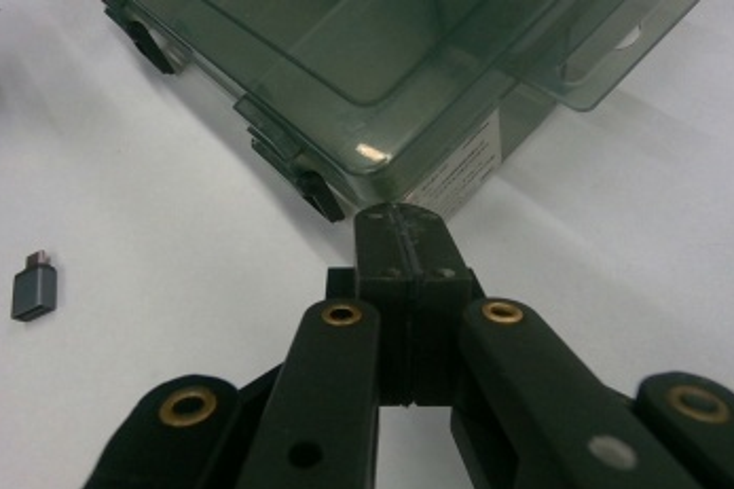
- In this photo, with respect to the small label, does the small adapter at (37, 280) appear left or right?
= left
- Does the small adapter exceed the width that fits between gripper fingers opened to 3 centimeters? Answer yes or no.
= no
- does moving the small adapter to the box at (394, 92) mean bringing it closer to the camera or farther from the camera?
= closer
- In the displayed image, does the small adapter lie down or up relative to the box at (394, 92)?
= down
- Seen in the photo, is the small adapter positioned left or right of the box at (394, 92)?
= left
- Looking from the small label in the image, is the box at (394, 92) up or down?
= up
